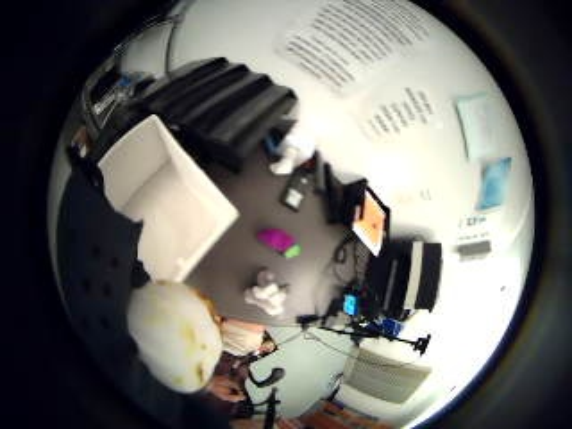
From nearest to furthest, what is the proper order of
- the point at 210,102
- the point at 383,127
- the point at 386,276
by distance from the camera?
the point at 210,102 < the point at 383,127 < the point at 386,276

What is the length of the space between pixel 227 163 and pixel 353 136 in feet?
1.534

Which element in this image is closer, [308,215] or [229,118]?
[229,118]

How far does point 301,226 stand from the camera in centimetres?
54.0

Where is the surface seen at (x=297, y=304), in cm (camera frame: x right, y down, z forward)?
(2.9, 39.2, 46.3)

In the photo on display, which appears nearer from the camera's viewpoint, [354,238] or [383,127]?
[383,127]

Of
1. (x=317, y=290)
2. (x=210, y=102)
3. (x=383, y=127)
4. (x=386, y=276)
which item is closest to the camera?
(x=210, y=102)

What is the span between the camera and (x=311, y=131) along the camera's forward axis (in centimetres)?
51.0

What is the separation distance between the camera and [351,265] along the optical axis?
0.663m

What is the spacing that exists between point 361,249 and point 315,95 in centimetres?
81.4

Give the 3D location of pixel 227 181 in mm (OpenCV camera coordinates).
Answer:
(-208, -85, 421)

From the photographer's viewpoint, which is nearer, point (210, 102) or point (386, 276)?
point (210, 102)

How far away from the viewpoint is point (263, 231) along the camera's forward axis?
17.06 inches

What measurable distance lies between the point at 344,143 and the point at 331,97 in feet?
0.675

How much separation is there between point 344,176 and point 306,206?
29.6 cm

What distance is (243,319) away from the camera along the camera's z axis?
1.148ft

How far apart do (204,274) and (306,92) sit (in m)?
0.670

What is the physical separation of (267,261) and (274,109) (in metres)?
0.478

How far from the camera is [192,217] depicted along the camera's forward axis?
32.8 cm

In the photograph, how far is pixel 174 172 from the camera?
312 millimetres

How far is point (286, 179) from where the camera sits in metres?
0.544

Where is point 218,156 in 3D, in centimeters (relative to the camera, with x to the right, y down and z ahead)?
(-16.5, -11.7, 27.8)

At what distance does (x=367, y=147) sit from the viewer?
1.585 feet
